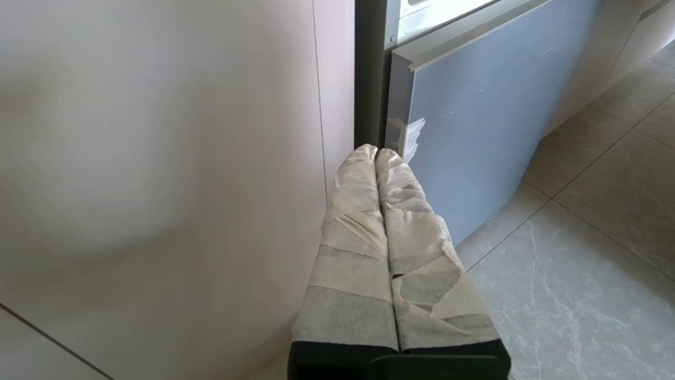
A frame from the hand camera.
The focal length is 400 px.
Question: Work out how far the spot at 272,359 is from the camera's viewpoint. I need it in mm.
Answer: 1074

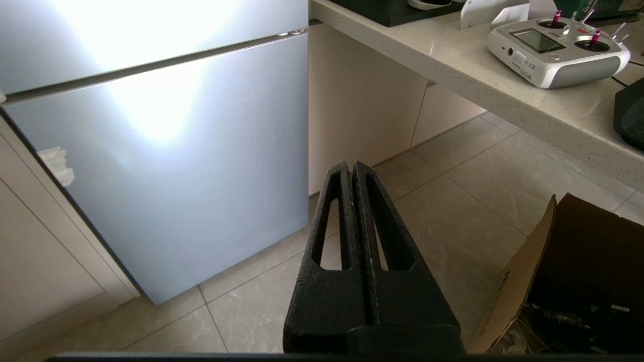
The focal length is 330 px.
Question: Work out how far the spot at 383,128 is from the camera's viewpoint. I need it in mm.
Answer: 1363

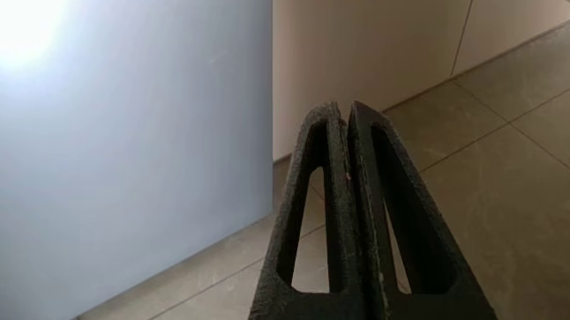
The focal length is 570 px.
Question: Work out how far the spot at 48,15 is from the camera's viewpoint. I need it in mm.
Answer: 726

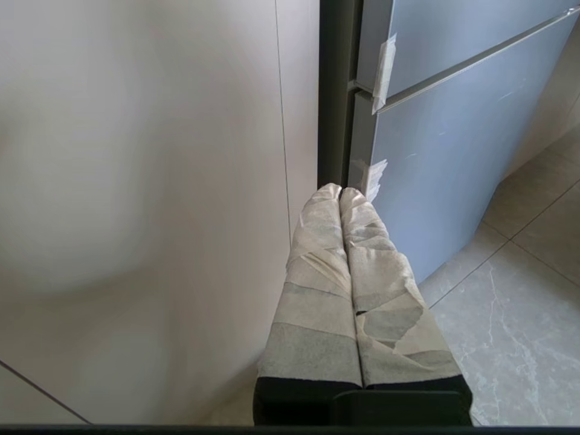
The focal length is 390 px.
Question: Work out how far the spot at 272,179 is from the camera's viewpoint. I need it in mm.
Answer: 628

